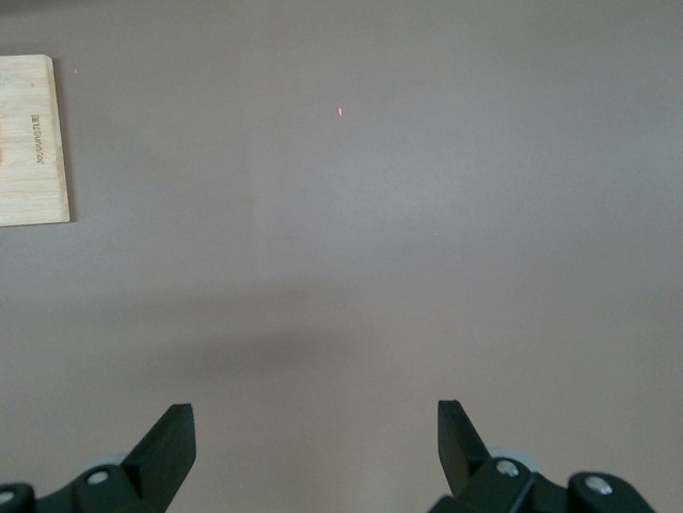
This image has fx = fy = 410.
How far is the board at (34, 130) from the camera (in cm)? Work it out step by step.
Real span ≈ 23.7 cm
Opposite edges: (34, 56), (34, 223)
Span in the image = 223 − 56 = 167 px
Depth = focal length × real span / span in the image = 410 × 23.7 / 167 = 58.2 cm
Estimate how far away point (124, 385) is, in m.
0.632
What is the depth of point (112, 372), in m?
0.631
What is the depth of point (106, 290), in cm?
62.2
